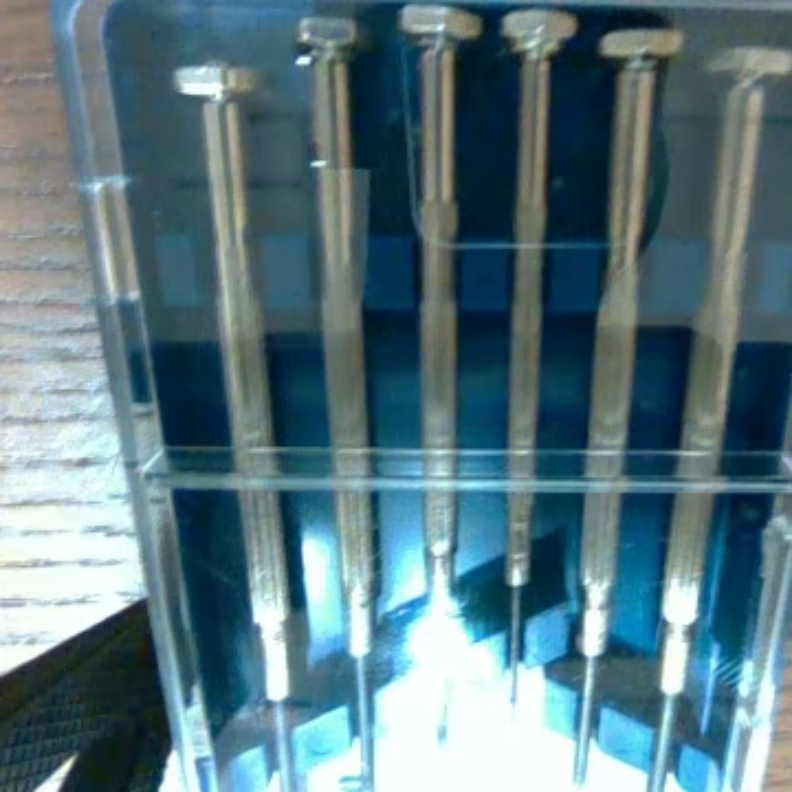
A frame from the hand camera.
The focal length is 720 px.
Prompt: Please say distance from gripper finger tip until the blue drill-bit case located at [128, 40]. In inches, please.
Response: approx. 3.2in

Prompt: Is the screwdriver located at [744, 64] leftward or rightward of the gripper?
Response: right

